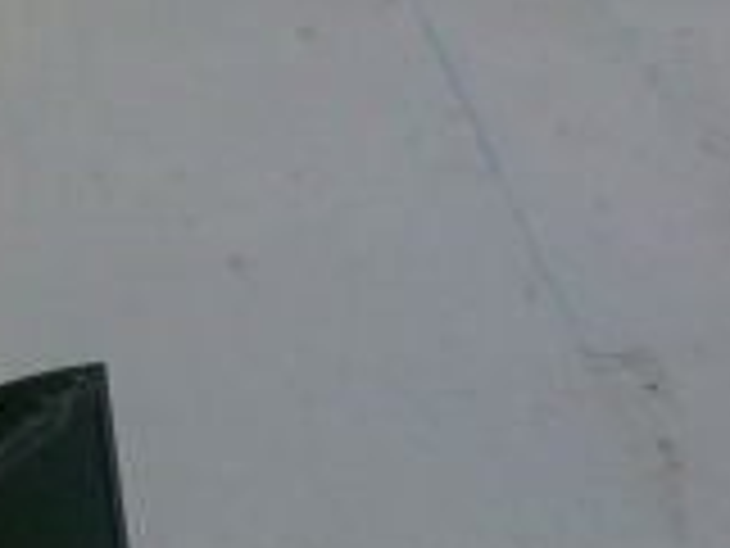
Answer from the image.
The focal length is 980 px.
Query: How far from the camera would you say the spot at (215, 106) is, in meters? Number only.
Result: 0.252
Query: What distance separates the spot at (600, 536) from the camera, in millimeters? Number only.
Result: 157
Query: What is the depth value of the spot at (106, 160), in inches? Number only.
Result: 9.2
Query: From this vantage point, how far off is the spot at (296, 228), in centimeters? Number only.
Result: 21.7
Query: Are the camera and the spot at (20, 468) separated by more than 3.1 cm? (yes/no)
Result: Yes
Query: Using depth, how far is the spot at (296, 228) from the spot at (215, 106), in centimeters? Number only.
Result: 5.2
